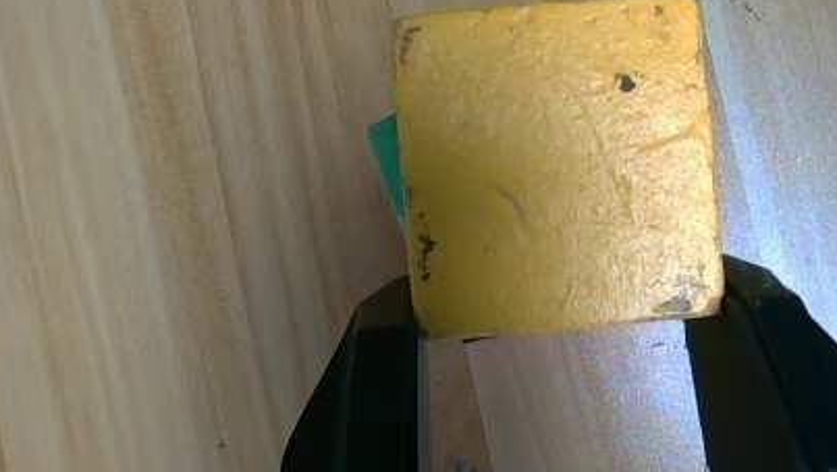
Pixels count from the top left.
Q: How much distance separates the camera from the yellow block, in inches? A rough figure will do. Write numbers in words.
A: Four inches
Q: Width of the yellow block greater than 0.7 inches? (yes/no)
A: Yes
